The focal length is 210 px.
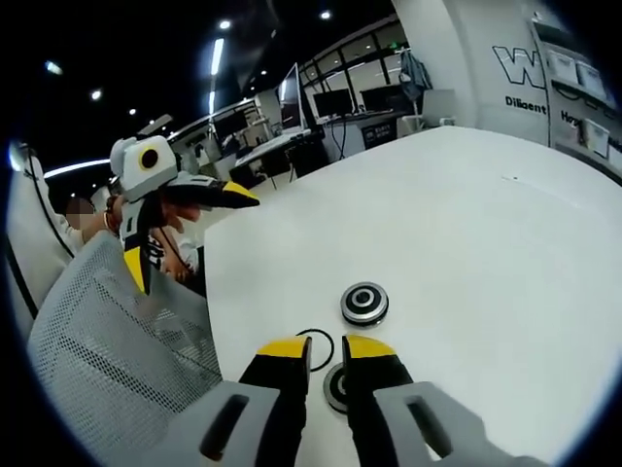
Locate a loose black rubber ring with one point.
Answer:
(313, 342)

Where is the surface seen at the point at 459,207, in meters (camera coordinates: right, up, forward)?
(0.214, 0.048, 0.264)

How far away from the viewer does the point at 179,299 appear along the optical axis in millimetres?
223

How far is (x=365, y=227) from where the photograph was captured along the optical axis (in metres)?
0.294

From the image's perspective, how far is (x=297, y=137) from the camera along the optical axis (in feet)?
1.916

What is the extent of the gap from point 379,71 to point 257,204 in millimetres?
3930

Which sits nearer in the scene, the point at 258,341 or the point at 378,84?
the point at 258,341

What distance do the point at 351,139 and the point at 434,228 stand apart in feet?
6.694

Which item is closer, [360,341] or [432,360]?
[360,341]

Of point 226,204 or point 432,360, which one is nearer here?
point 432,360

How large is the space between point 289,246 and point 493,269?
10.89 inches

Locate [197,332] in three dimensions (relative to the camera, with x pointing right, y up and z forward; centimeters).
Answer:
(-15.7, -12.0, 21.1)

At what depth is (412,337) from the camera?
147 mm

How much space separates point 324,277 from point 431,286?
0.121 m

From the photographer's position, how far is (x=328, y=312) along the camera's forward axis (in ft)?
0.640

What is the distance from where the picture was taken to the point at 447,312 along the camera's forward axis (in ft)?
0.497

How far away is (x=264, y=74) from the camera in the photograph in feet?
12.256

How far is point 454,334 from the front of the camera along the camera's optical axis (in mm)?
133
